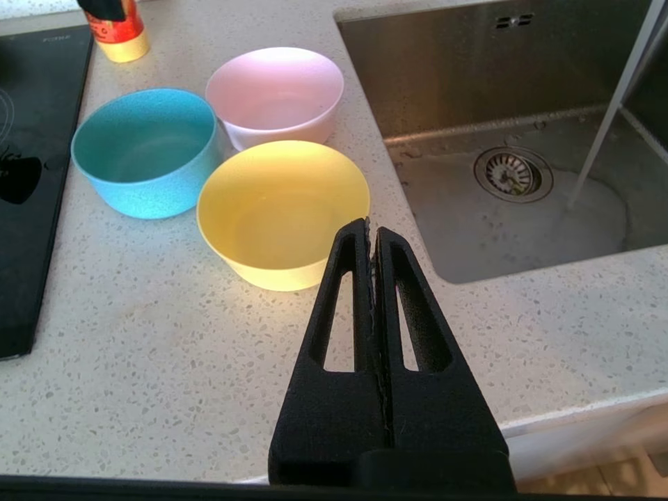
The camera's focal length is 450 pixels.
[request] What's the camera depth reading for pixel [12, 337] (centimeters)? A rough figure will do. Digits only.
[reply] 31
[request] Between pixel [255, 191] and pixel [85, 364], what's closest to the camera?
[reply] pixel [85, 364]
[request] Depth to pixel [288, 341], please. I need it in centimeters. A rough figure will do. Digits only.
[reply] 31
[request] Give the depth of pixel [224, 76] relative to the camera. I need it in centimeters. A rough figure will do. Digits only.
[reply] 43
[request] Work out how far pixel [128, 46] is from the camera's viewpoint. I need it in centimeters. A rough figure will do. Digits only.
[reply] 48
[request] How much distance separates the camera from pixel [56, 272] (centimeters)? A rough figure will do. Digits only.
[reply] 34
